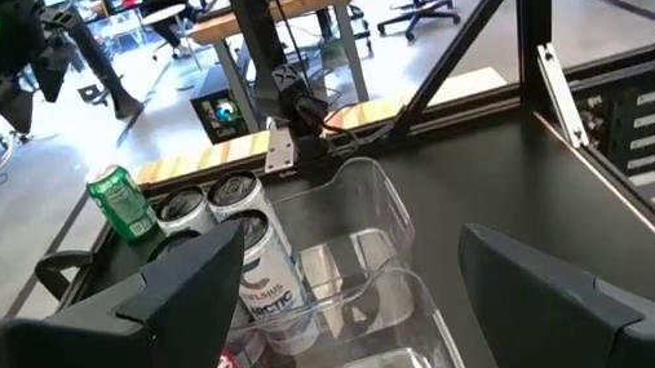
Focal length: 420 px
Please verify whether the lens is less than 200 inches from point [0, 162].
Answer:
Yep.
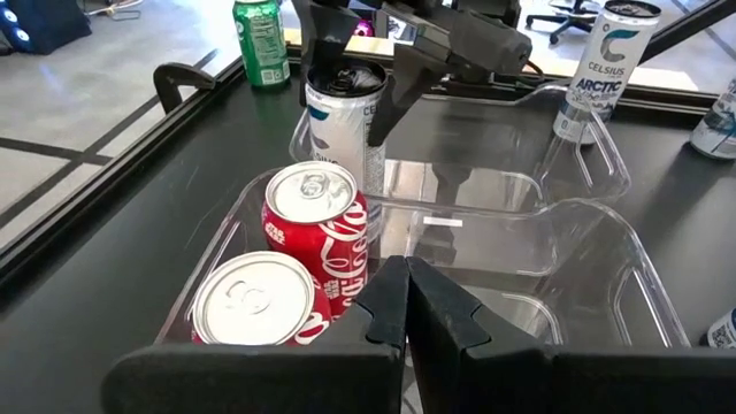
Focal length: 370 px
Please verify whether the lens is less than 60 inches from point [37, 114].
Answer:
Nope.
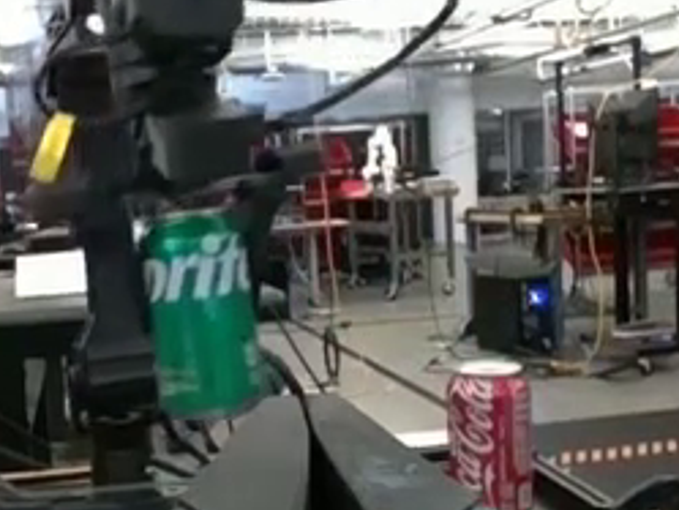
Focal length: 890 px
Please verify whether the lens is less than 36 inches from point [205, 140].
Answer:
Yep.
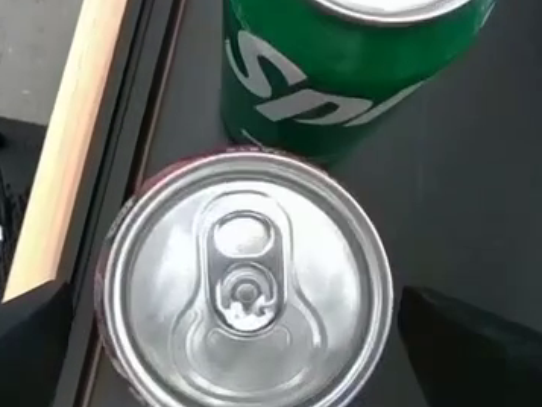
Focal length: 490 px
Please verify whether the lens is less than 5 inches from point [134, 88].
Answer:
Nope.
